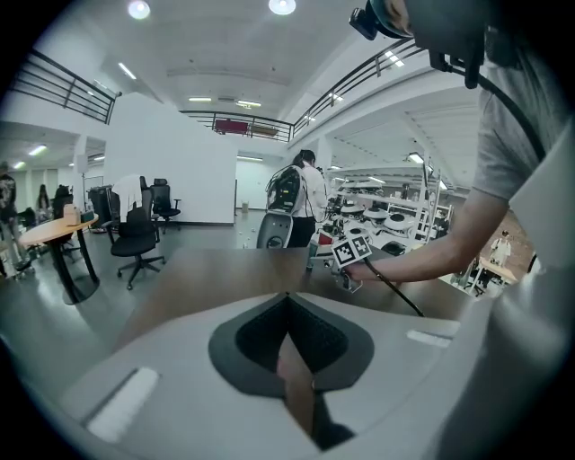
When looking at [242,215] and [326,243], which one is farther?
[242,215]

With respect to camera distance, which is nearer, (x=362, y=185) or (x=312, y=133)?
(x=362, y=185)

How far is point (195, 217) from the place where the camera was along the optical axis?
301.1 cm

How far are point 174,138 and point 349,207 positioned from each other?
4088 millimetres

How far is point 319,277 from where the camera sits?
1.552ft

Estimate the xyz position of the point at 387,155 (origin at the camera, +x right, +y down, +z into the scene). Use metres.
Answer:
(2.986, -2.122, 3.197)

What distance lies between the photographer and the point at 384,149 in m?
2.866

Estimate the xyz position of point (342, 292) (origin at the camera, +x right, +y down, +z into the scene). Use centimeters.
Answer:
(18.1, 21.0, 39.6)

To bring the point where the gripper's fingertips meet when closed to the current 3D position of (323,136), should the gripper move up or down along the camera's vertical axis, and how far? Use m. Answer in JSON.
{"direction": "up", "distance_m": 2.027}

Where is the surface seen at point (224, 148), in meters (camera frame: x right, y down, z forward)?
(-1.520, -1.922, 2.868)

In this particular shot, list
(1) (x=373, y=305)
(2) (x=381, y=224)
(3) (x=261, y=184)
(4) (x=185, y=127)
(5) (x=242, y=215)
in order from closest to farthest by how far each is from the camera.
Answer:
1. (1) (x=373, y=305)
2. (2) (x=381, y=224)
3. (4) (x=185, y=127)
4. (5) (x=242, y=215)
5. (3) (x=261, y=184)

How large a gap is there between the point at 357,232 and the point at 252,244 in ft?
6.136

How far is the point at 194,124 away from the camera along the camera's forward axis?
2386 millimetres

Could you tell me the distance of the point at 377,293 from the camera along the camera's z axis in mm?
387

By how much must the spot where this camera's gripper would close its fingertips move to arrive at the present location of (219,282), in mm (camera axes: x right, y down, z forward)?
(-213, 115, 264)

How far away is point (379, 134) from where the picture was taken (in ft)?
7.338

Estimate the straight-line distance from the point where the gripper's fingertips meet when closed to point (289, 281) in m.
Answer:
0.345

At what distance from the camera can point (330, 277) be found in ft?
1.565

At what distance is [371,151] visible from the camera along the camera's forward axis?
3.261 m

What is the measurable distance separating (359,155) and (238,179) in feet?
15.332

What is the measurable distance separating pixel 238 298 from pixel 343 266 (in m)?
0.306

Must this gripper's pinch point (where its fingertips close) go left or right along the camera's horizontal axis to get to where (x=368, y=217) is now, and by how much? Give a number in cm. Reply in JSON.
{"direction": "right", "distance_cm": 118.2}

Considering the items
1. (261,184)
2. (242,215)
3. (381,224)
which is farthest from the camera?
(261,184)

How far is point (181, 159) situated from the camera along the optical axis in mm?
2514

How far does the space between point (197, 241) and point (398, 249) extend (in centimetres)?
317.4

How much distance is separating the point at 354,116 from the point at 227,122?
4335mm
